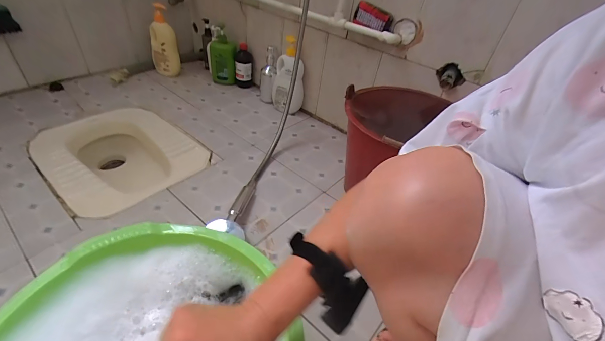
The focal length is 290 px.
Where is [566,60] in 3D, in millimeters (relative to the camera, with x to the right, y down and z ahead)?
(181, -76, 201)

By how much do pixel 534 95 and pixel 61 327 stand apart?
55.2 cm

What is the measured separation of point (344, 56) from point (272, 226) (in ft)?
1.882

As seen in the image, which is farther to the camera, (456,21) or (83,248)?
(456,21)

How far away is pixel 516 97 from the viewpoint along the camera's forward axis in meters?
0.229

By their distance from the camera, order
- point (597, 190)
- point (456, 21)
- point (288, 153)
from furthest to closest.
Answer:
point (288, 153) → point (456, 21) → point (597, 190)

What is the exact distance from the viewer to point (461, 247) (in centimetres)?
19.0

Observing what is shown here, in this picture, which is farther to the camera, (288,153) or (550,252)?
(288,153)

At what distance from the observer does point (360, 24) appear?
778 mm

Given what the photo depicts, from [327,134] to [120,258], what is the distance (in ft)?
2.515

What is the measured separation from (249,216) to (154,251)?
0.972 ft

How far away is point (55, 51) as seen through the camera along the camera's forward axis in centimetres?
105.9

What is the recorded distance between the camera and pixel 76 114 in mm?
1001

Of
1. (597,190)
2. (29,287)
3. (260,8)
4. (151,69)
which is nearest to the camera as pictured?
(597,190)

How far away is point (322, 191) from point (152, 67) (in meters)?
0.988

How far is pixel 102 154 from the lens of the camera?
3.363 ft

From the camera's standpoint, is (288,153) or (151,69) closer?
(288,153)

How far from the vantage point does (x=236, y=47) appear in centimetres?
114.5

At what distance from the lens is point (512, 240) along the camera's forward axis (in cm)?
19.5

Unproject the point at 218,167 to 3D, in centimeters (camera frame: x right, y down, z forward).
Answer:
(-24.3, -0.8, 85.1)

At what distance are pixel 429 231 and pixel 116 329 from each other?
1.378 ft

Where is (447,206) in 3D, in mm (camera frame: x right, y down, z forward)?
(96, 24, 193)

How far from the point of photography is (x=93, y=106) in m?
1.033
